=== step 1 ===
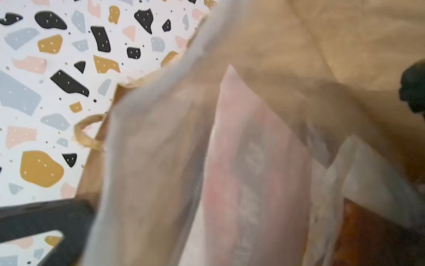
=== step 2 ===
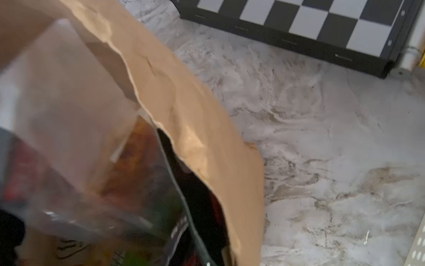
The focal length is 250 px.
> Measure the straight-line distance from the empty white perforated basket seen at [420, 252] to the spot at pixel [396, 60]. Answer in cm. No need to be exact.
around 21 centimetres
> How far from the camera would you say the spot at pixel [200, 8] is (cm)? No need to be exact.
around 42 centimetres
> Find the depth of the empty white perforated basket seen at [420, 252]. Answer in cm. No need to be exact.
around 22 centimetres
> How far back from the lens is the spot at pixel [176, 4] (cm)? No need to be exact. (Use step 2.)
around 44 centimetres
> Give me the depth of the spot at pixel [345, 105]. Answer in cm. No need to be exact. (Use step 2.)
around 33 centimetres
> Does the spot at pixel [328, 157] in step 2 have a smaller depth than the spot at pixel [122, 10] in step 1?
yes
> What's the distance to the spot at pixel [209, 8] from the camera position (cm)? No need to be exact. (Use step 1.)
around 62 centimetres
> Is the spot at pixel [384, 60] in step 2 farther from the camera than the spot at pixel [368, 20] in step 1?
yes
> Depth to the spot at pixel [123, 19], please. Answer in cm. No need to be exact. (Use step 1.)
around 53 centimetres
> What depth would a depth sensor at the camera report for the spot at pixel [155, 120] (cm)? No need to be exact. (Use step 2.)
around 8 centimetres
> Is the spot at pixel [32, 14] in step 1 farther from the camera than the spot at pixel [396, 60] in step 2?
yes
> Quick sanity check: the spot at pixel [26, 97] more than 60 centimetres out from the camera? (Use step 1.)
no
